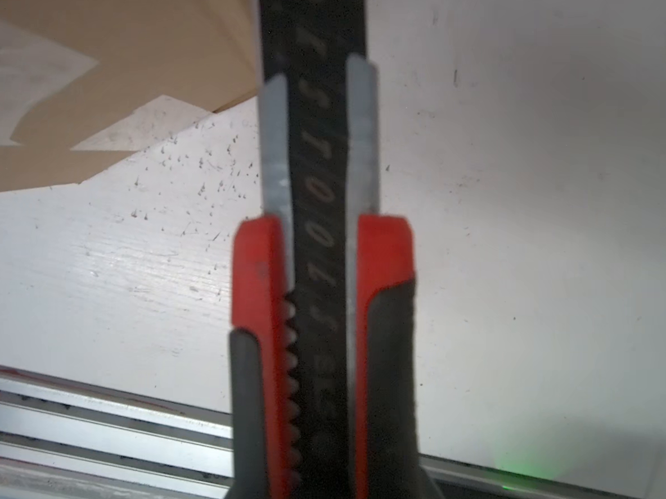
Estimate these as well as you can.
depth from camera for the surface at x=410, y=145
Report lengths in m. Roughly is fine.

0.22 metres

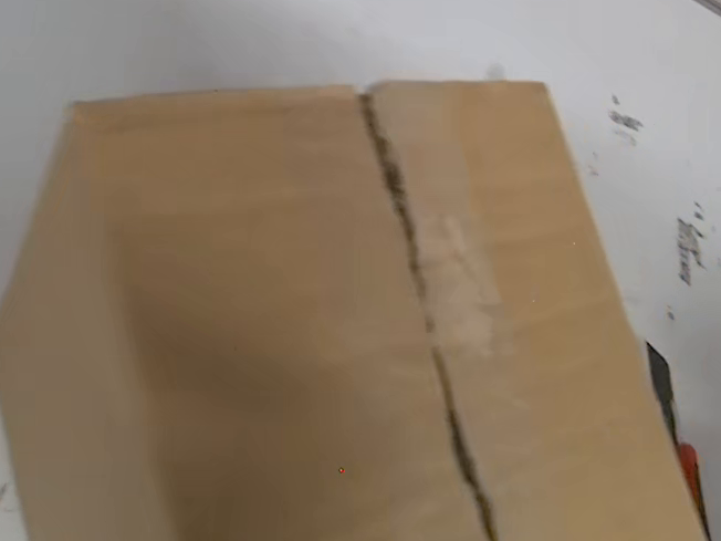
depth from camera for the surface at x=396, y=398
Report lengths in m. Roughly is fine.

0.16 metres

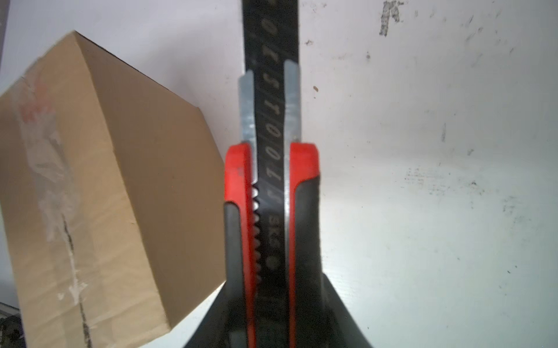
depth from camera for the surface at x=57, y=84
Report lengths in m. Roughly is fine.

0.16 metres

